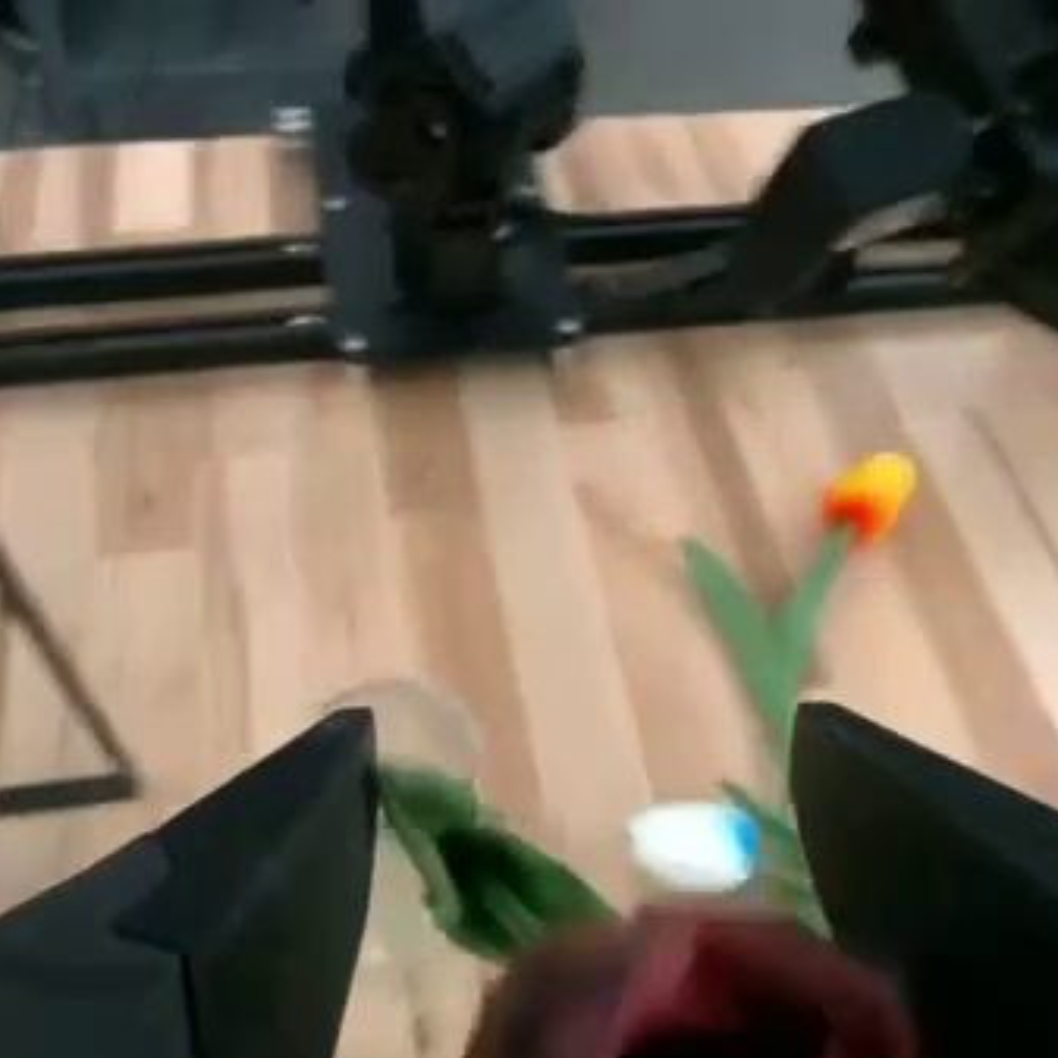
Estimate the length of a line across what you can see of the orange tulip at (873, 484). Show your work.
Physical size ≈ 3.8 cm
Endpoints: (850, 527), (891, 453)
Size in pixels = √((891 − 850)² + (527 − 453)²) = 85 px
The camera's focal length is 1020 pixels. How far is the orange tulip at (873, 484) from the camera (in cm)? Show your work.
Distance = focal length × physical size / size in pixels = 1020 × 3.8 / 85 = 45.6 cm
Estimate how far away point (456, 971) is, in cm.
36.2
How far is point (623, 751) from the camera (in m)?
0.412
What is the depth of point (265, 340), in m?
0.507
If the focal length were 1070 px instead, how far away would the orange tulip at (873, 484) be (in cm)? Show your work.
Distance = focal length × physical size / size in pixels = 1070 × 3.8 / 85 = 47.8 cm
